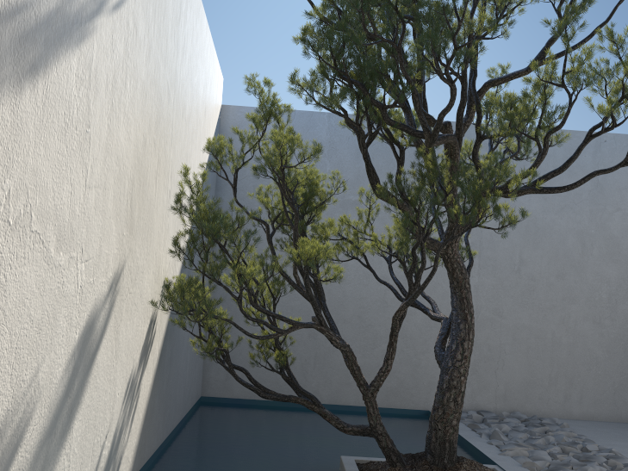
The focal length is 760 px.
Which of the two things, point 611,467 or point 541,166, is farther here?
point 541,166

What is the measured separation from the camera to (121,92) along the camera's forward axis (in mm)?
3111

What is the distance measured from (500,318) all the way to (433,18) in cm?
452

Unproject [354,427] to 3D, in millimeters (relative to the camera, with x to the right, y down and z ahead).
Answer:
(229, 1087, 4260)

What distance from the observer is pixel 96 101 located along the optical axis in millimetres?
2728

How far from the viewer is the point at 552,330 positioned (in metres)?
7.22

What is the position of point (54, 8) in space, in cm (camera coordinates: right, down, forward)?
(-74, -65, 221)

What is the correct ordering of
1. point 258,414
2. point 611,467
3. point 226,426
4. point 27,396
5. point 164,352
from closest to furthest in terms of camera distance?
point 27,396 → point 164,352 → point 611,467 → point 226,426 → point 258,414

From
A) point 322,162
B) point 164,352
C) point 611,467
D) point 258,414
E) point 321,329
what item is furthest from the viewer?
point 322,162

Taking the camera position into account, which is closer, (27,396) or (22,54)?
(22,54)

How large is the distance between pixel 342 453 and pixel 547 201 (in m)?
3.53

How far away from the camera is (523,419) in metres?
6.76

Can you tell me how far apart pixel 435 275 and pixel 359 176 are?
1189 mm

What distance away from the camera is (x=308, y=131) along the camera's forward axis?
7.29m

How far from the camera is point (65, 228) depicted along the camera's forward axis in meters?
2.43

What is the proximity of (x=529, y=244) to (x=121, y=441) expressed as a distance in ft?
16.0

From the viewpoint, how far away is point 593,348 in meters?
7.23

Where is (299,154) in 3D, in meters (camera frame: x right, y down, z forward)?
(-0.07, -0.37, 3.51)

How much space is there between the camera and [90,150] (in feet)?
8.80

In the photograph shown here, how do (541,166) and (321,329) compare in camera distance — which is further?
(541,166)

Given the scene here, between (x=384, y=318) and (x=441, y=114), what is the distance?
400 cm

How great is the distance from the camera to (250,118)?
4426 millimetres

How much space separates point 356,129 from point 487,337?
12.2 feet
